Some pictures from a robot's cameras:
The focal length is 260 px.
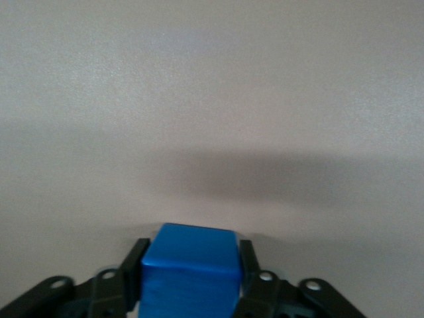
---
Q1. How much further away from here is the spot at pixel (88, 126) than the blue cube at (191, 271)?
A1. 3.7 centimeters

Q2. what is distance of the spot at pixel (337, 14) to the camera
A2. 15.3 centimeters

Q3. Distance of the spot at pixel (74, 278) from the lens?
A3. 17.7 centimeters

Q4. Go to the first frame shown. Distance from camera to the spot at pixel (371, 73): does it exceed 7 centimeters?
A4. Yes

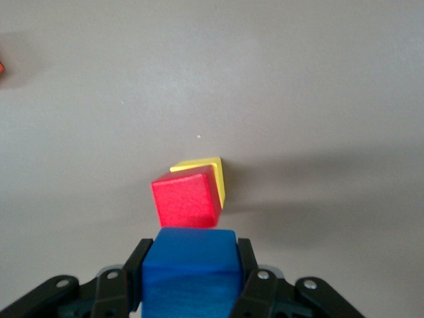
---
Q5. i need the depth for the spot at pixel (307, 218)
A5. 30.5 centimeters

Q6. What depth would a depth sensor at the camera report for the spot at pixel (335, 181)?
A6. 29.5 centimeters

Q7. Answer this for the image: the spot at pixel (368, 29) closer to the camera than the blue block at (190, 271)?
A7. No

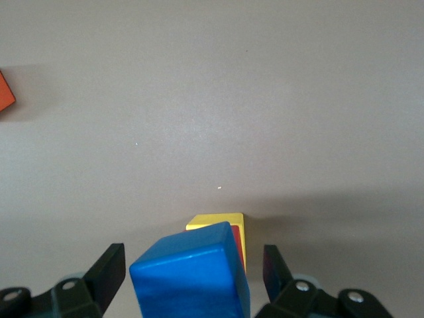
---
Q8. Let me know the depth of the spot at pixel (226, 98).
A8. 26.7 centimeters

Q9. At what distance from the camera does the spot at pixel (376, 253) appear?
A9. 24.7 centimeters

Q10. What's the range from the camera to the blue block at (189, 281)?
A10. 12.3 centimeters

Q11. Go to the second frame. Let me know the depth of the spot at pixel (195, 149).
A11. 30.7 centimeters

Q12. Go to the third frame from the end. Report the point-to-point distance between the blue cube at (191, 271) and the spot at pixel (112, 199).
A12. 7.6 centimeters

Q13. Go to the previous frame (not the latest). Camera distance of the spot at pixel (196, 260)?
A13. 13.4 centimeters

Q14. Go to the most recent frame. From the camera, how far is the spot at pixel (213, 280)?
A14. 12.1 centimeters

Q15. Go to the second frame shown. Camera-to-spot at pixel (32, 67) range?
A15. 31.5 centimeters

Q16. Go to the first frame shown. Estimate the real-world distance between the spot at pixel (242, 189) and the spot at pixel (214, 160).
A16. 2.6 centimeters

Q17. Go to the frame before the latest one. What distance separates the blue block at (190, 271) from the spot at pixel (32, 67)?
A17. 33.0 centimeters

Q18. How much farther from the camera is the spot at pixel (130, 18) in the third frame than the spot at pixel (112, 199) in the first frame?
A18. 11.1 centimeters

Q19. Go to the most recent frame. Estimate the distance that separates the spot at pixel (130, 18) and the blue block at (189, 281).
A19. 27.8 centimeters

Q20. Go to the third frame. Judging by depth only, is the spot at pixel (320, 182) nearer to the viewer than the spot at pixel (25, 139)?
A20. Yes

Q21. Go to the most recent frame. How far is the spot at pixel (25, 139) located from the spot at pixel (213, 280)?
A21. 29.3 centimeters

